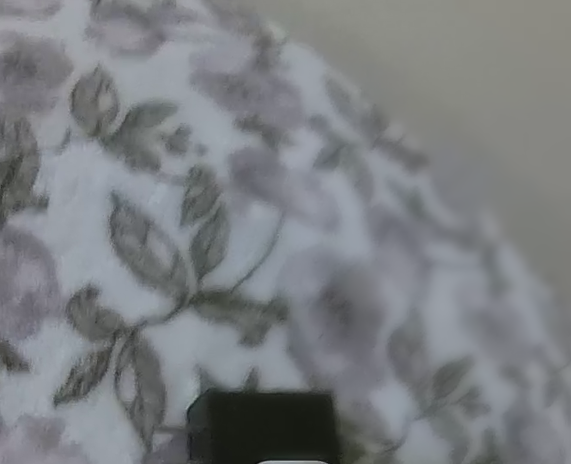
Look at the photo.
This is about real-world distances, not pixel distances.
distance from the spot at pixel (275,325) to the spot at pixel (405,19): 0.256 metres
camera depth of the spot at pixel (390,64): 0.384 metres
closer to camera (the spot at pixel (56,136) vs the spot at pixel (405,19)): The spot at pixel (56,136)
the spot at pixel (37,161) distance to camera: 0.219 metres
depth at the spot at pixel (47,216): 0.207 metres
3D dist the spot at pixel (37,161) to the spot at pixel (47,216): 0.031 metres
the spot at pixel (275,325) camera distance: 0.233 metres
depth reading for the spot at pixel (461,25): 0.349 metres
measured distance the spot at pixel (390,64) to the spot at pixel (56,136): 0.251 metres
